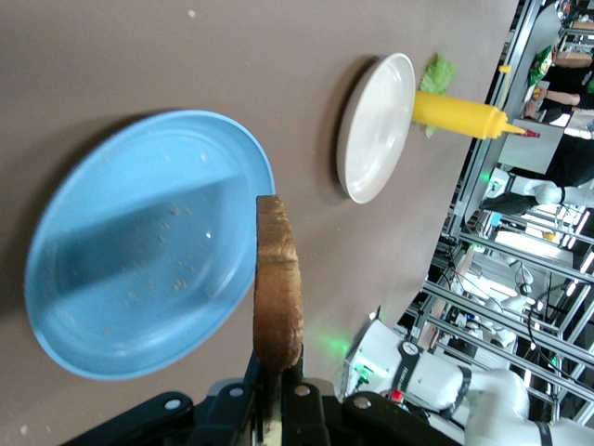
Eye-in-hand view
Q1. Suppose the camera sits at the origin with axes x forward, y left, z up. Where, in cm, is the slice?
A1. (12.5, 0.8, -1.8)

